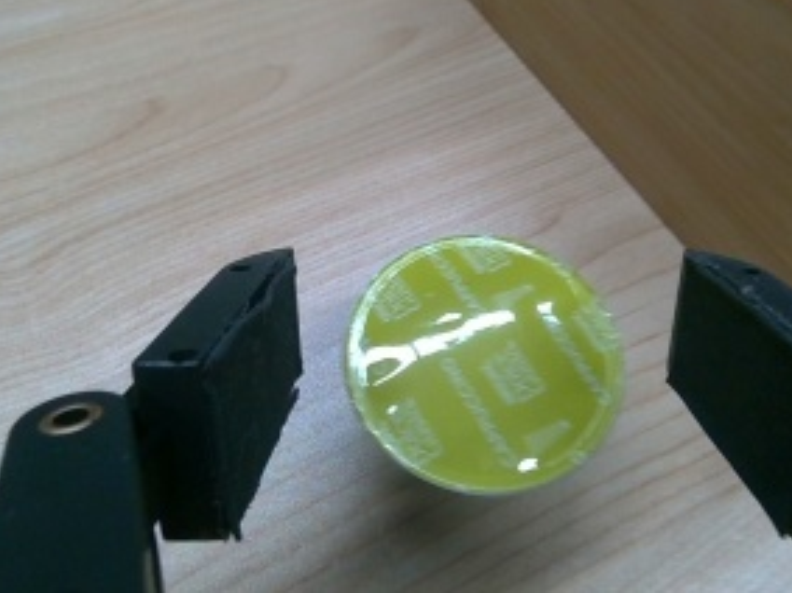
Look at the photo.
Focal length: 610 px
Query: Estimate depth: the yellow capsule lid. I need it in inches.
Result: 4.5 inches.
Query: Quick check: the yellow capsule lid wider than 4 inches?
Result: No.
